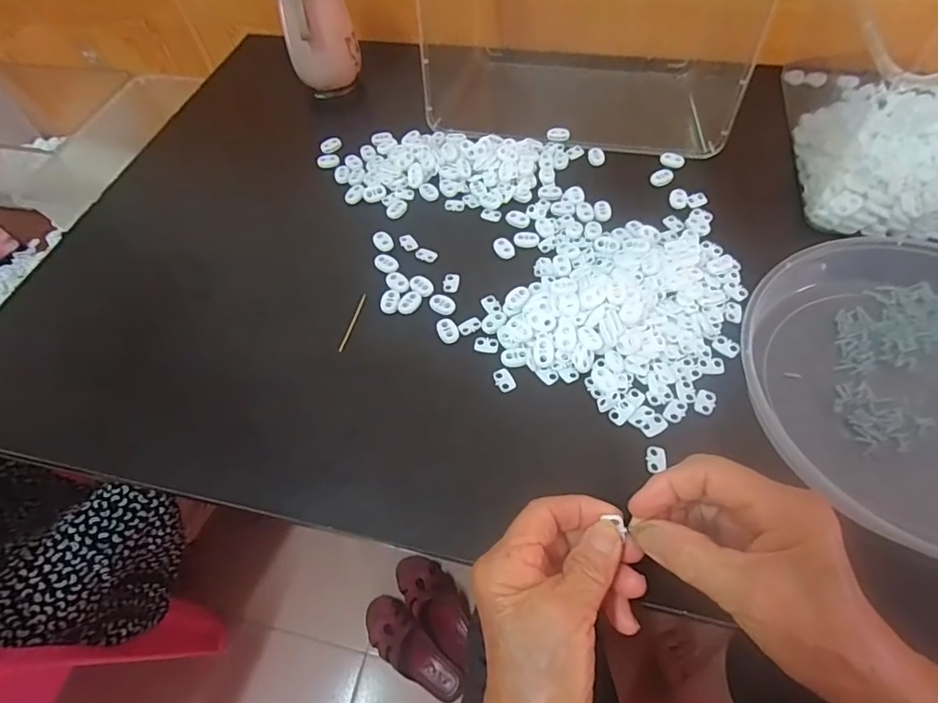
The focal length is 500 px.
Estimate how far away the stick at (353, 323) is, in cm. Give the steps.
Edge pixels: (365, 294), (339, 352)
Real size ≈ 5.2 cm
Apparent size = √((365 − 339)² + (352 − 294)²) = 64 px
Distance = focal length × real size / apparent size = 500 × 5.2 / 64 = 40.6 cm
